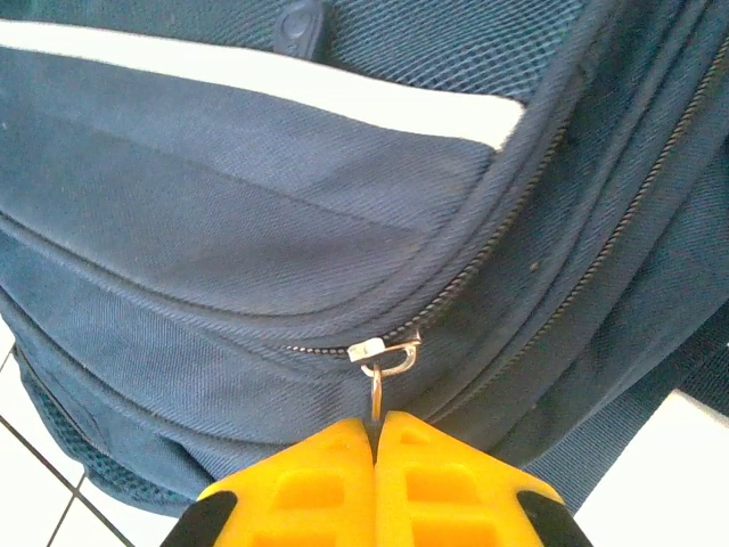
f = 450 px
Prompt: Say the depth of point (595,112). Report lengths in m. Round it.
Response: around 0.09 m

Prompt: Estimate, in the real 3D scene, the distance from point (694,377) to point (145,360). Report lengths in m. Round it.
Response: around 0.18 m

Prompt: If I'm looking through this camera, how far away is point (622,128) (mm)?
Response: around 91 mm

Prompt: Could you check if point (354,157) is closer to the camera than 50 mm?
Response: no

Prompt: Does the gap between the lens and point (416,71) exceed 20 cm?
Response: no

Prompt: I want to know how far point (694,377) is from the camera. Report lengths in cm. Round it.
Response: around 16 cm

